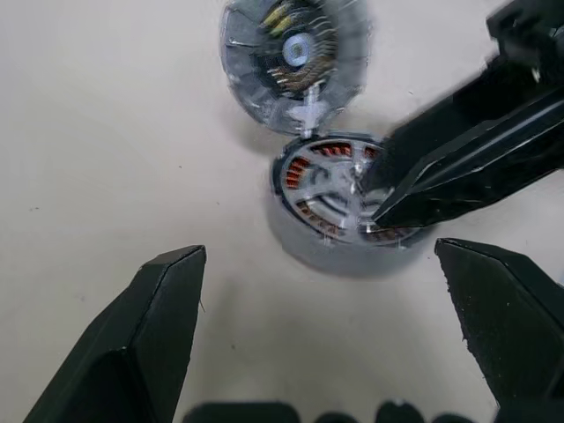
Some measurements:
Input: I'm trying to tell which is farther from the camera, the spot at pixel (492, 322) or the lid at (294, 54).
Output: the lid at (294, 54)
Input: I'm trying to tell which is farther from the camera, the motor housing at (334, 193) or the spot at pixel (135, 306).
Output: the motor housing at (334, 193)
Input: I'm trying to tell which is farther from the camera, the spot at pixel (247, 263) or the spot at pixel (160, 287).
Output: the spot at pixel (247, 263)
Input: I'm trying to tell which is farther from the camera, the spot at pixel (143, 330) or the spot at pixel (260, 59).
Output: the spot at pixel (260, 59)
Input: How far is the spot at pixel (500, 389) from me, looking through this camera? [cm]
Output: 7.5 cm
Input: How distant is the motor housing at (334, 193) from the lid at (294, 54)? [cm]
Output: 7.7 cm
